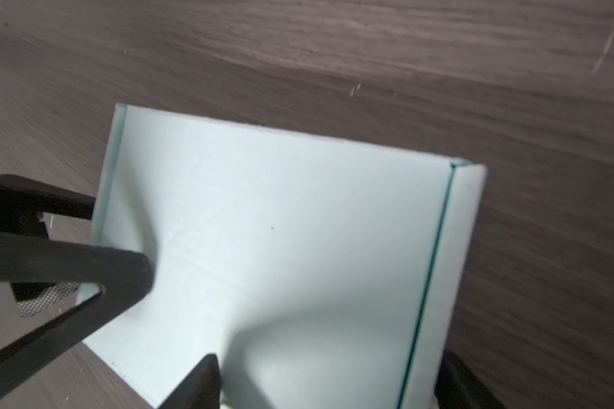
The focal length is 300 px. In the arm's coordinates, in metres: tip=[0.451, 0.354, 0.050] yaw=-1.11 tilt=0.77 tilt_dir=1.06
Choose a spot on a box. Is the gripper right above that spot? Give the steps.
Box: at (291, 249)
Where the gripper would land: (335, 368)
Offset right in the image ~ -0.005 m
Offset up in the image ~ 0.034 m
Image right, in the arm's axes = (cos(yaw), sin(yaw)) = (cos(-1.11), sin(-1.11)) = (0.445, -0.896)
Image up, in the arm's axes = (-sin(yaw), cos(yaw)) = (0.896, 0.445)
Move = offset right * image right + offset up * image up = -0.005 * (0.445, -0.896) + 0.034 * (0.896, 0.445) = (0.028, 0.020) m
Goal = tip + move = (0.451, 0.354) + (0.028, 0.020) = (0.479, 0.374) m
Distance to move = sqrt(0.028**2 + 0.020**2) = 0.034 m
Lined up (within 0.02 m)? 0.034 >= 0.02, so no
